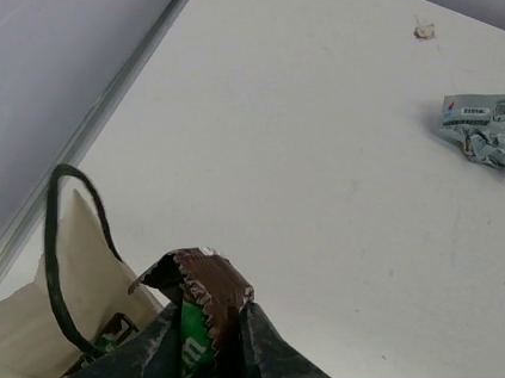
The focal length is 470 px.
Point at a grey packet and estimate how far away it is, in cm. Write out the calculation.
Position in the image: (480, 126)
Opposite edges: (478, 163), (484, 95)
Apparent span = sqrt((484 - 478)**2 + (163 - 95)**2) = 68 px
Actual span ~ 7.0 cm
Depth = focal length * actual span / apparent span = 470 * 7.0 / 68 = 48.4 cm
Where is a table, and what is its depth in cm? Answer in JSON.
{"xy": [310, 230], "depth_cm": 45.5}
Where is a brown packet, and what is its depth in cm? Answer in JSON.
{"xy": [203, 285], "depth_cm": 13.3}
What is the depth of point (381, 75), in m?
0.52
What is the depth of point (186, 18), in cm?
53.5
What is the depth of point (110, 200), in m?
0.45
